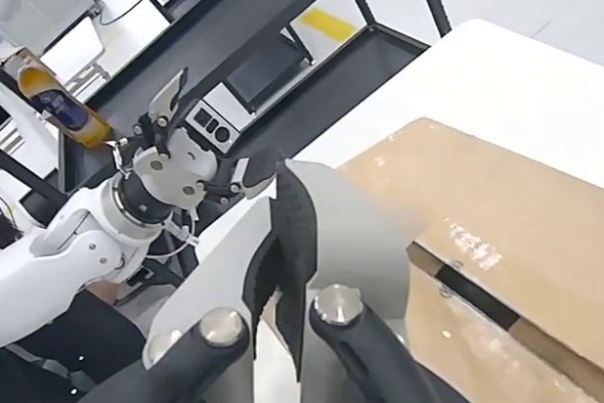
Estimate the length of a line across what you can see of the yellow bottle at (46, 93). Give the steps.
True size ~ 21.8 cm
Edge pixels: (10, 59), (101, 143)
Apparent size = sqrt((101 - 10)**2 + (143 - 59)**2) = 124 px
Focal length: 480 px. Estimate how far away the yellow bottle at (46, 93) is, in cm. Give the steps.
Distance = focal length * true size / apparent size = 480 * 21.8 / 124 = 84.4 cm
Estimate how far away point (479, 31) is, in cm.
71.0
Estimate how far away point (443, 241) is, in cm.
33.4
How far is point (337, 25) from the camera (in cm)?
204.1
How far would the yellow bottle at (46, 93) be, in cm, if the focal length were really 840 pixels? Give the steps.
Distance = focal length * true size / apparent size = 840 * 21.8 / 124 = 147.7 cm
